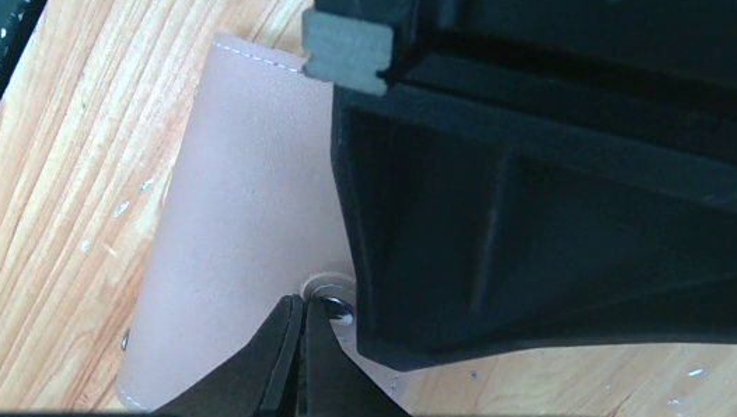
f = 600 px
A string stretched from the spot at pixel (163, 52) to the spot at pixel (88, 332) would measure 88 mm.
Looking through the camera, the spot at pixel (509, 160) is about 87 mm away.
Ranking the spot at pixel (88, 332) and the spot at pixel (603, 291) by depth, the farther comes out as the spot at pixel (88, 332).
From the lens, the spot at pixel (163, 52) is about 159 mm away.
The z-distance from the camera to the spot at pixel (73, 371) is 181 mm.
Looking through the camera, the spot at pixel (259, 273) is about 166 mm away.
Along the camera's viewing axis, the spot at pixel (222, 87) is 158 mm out.
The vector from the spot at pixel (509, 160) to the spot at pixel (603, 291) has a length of 29 mm.
